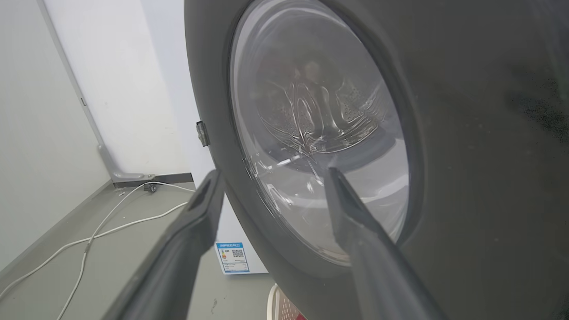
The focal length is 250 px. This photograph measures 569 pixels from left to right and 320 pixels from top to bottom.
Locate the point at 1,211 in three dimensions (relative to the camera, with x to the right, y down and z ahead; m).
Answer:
(-0.923, 0.167, 0.755)

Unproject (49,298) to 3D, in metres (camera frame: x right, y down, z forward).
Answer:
(-0.724, 0.426, 0.722)

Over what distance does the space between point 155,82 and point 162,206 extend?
53.7 centimetres

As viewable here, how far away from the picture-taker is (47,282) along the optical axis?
780 mm

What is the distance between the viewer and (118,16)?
36.55 inches

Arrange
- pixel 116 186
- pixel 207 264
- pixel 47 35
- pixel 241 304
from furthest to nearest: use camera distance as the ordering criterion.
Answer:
pixel 116 186 → pixel 47 35 → pixel 207 264 → pixel 241 304

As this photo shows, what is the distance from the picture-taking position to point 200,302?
2.171 ft

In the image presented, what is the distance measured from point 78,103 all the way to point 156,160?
1.342 feet

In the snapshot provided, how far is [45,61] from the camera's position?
0.923m

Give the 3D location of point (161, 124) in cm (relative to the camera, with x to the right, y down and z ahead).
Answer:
(-56.1, -16.3, 113.4)

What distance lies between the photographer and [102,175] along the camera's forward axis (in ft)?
3.887

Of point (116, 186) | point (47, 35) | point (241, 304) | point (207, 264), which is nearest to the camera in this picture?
point (241, 304)

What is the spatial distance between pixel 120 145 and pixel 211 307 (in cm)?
93.3

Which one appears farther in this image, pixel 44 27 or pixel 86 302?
pixel 44 27

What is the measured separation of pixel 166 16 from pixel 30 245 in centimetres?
99.6

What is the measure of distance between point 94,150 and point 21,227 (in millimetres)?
432

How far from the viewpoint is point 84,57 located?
3.295 ft

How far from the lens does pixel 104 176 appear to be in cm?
119.7

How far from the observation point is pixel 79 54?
997 millimetres

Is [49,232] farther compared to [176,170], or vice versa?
[176,170]

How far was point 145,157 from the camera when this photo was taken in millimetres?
1219

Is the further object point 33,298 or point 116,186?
point 116,186

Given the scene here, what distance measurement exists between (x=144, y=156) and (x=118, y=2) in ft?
2.151
